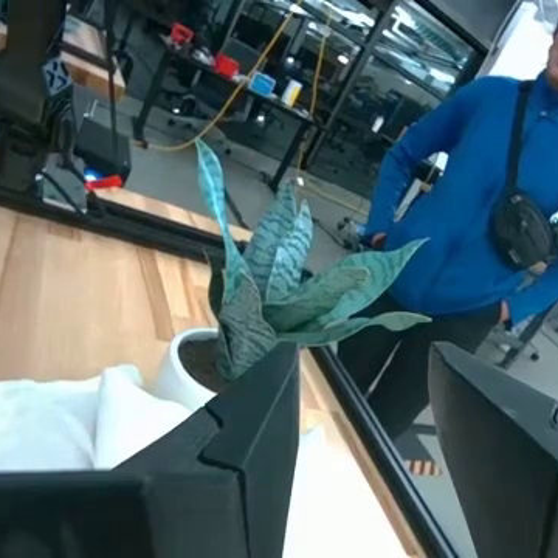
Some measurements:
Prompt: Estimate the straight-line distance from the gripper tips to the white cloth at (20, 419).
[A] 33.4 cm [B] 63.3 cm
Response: [A] 33.4 cm

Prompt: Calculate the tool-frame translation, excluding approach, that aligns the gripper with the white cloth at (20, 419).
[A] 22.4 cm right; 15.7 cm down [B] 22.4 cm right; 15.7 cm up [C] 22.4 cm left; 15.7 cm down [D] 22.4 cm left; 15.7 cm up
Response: [C] 22.4 cm left; 15.7 cm down

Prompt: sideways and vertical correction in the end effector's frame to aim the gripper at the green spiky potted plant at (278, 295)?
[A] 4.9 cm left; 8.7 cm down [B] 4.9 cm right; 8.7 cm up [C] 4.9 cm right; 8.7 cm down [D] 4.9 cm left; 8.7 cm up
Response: [A] 4.9 cm left; 8.7 cm down

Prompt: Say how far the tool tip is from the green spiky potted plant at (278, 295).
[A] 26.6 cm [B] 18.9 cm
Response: [A] 26.6 cm

